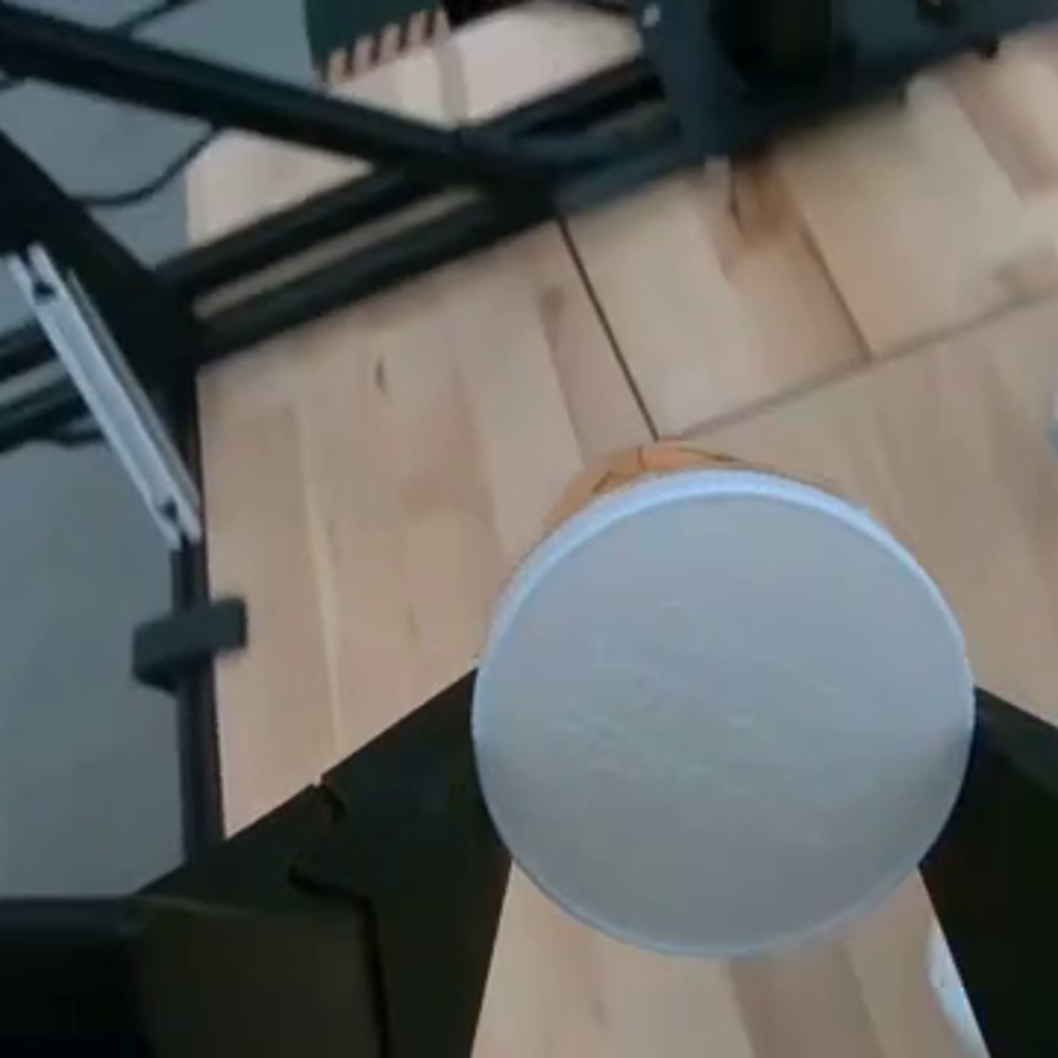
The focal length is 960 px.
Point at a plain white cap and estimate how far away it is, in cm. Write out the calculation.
Position in the image: (724, 721)
Edge pixels: (487, 634), (959, 791)
Size in pixels = √((959 − 487)² + (791 − 634)²) = 497 px
Actual size ≈ 4.6 cm
Distance = focal length × actual size ÷ size in pixels = 960 × 4.6 ÷ 497 = 8.9 cm
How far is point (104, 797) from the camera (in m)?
1.448
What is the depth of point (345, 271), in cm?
51.6
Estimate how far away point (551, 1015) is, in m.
0.345
